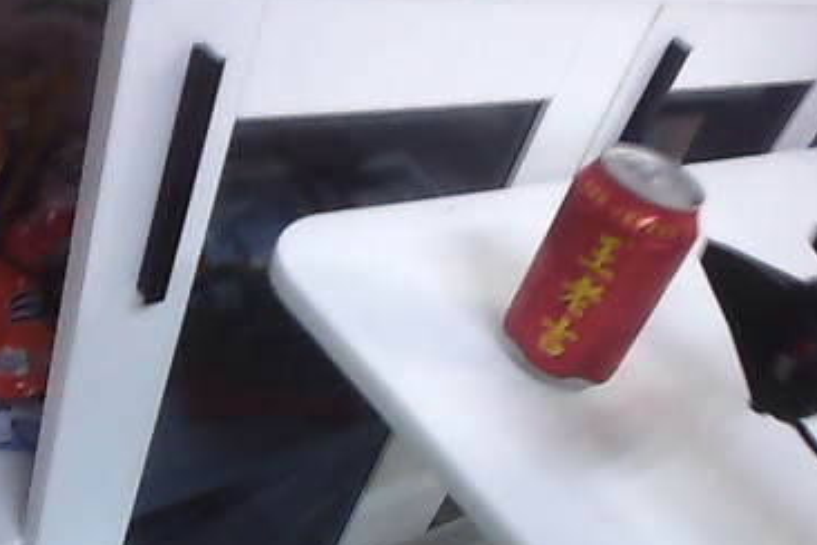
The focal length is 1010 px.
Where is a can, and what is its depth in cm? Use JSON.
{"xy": [603, 269], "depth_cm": 46.9}
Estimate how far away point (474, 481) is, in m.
0.45
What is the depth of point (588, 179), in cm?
46.7
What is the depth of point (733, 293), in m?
0.42
